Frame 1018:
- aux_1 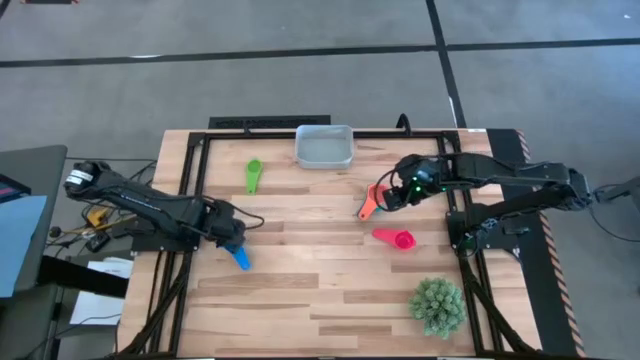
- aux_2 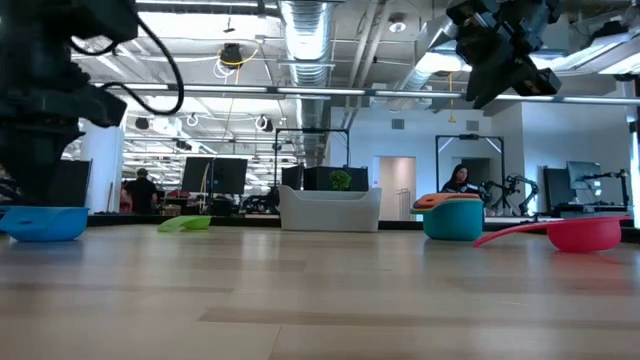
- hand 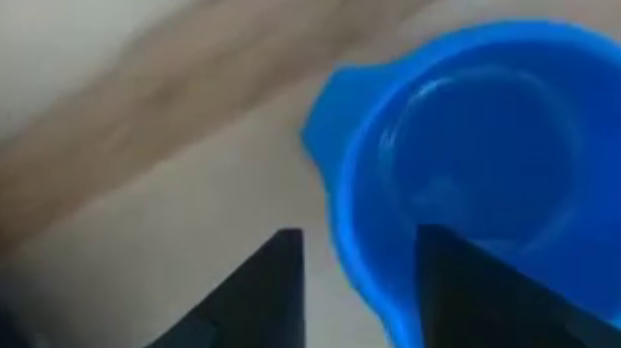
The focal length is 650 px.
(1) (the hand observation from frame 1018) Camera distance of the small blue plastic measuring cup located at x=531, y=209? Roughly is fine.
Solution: Roughly 17 centimetres from the viewpoint.
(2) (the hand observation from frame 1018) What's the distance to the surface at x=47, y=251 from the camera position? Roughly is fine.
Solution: Estimated at 19 centimetres.
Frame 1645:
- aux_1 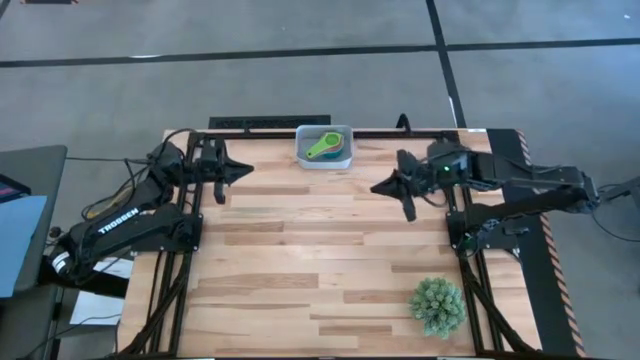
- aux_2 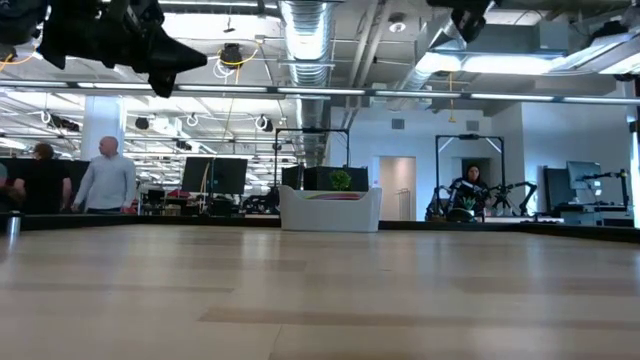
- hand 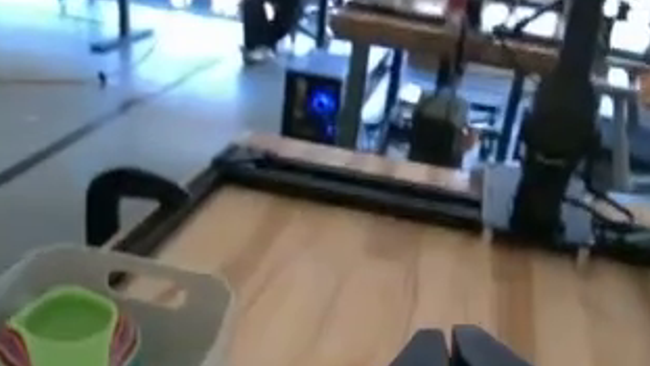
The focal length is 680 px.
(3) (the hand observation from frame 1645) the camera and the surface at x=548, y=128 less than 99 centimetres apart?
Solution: Yes.
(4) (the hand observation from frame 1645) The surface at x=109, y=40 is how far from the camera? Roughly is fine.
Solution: Its depth is about 427 centimetres.
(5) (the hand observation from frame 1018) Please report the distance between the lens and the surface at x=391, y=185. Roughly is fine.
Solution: 17 centimetres from the camera.
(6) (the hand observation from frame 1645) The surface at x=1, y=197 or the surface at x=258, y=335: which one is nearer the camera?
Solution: The surface at x=258, y=335 is nearer.
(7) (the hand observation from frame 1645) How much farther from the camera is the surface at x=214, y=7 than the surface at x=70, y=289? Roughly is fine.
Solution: Approximately 392 centimetres.
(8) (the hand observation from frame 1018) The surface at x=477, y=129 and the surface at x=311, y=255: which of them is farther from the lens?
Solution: The surface at x=311, y=255 is farther.
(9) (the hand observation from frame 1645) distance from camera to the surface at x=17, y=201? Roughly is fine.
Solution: Maybe 245 centimetres.
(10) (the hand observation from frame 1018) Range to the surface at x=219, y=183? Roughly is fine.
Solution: 19 centimetres from the camera.
